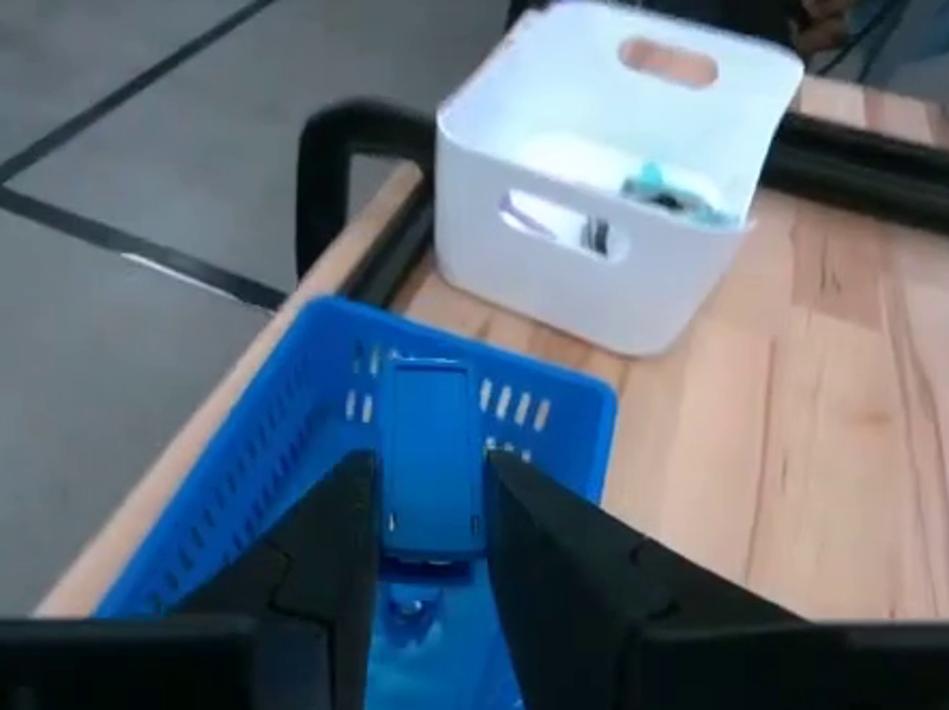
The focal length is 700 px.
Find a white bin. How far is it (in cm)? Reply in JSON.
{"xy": [561, 125], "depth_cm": 43.1}
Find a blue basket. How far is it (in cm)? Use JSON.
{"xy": [297, 423], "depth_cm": 25.7}
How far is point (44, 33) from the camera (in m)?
2.354
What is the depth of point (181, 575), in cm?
20.0
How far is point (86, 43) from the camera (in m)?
2.324
